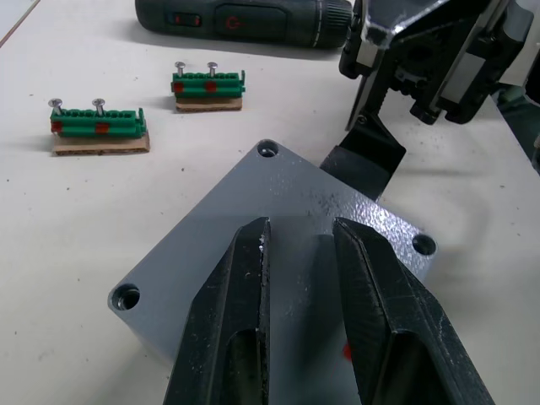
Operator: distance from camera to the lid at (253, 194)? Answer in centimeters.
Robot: around 11.2cm
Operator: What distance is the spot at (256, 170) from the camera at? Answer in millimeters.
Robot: around 117mm
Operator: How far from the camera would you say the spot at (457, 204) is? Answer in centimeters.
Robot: around 20.6cm
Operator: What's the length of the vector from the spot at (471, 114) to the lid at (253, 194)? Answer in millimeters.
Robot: around 95mm
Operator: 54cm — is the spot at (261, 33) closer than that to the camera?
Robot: yes
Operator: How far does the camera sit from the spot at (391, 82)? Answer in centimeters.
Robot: around 14.7cm
